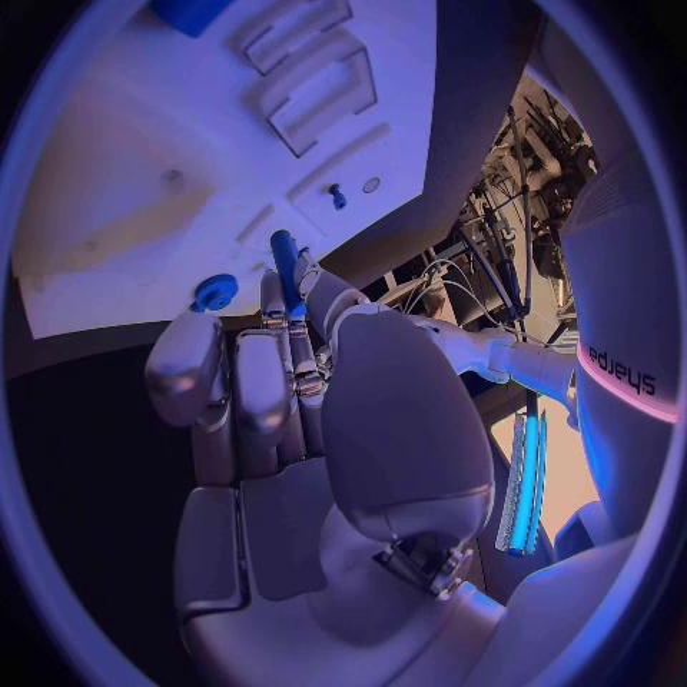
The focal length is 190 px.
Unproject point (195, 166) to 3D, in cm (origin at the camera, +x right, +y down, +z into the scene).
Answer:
(-9.9, -9.7, 8.9)

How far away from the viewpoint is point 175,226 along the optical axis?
11.7 centimetres

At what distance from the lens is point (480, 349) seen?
14.77 inches

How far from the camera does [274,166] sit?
129mm

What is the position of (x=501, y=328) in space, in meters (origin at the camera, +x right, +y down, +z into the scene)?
(0.418, -0.028, 0.389)

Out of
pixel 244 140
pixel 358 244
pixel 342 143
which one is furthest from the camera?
pixel 358 244

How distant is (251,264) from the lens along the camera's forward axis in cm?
23.5

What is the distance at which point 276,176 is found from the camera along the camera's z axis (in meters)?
0.14

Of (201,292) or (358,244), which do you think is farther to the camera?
(358,244)

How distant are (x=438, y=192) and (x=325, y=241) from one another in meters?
0.23

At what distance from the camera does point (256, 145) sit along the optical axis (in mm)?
104

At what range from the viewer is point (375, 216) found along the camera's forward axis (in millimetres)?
284

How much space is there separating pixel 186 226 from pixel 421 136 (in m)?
0.25

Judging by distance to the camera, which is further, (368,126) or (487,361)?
(487,361)

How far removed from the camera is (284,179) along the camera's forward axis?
146 millimetres

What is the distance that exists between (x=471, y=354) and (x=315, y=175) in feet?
1.35

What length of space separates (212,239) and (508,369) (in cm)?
59.9

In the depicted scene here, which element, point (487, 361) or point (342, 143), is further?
point (487, 361)

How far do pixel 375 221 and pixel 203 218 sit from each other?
25.7 centimetres

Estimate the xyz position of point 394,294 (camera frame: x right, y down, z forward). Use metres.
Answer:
(0.480, -0.332, 1.601)

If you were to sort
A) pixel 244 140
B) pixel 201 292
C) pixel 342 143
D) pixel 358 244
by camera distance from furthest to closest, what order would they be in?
pixel 358 244 → pixel 201 292 → pixel 342 143 → pixel 244 140

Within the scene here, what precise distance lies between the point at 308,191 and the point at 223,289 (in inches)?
5.95

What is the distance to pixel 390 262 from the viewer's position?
582mm
